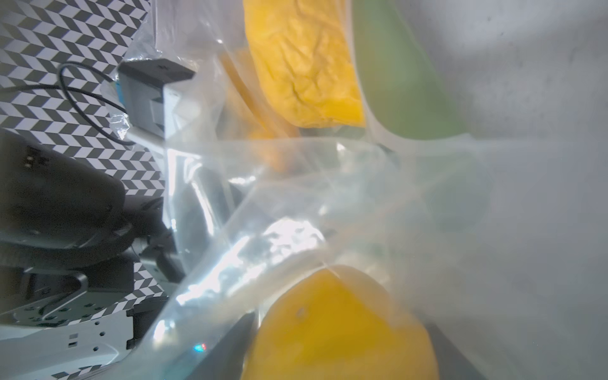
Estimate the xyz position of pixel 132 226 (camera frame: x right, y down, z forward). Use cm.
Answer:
(-13.9, 2.2, 16.3)

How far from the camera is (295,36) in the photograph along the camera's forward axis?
7.7cm

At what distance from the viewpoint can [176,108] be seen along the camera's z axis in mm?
101

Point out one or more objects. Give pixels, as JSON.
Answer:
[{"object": "yellow pear", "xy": [342, 328]}]

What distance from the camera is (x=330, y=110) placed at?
3.40 inches

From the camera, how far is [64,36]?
0.489m

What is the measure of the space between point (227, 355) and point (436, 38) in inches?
4.93

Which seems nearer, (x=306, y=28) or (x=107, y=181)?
(x=306, y=28)

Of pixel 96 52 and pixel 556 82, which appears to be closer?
pixel 556 82

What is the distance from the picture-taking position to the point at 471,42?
7.5cm

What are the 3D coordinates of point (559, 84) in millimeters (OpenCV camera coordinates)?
(73, -31, 63)

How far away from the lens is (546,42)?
6.3cm

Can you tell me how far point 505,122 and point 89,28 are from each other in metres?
0.825

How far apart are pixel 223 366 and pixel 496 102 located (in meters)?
0.120

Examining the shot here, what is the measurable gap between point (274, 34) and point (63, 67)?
0.743 m

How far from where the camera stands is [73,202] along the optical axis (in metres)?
0.132

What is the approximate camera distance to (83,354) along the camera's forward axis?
0.303 metres

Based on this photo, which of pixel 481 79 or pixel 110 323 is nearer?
pixel 481 79
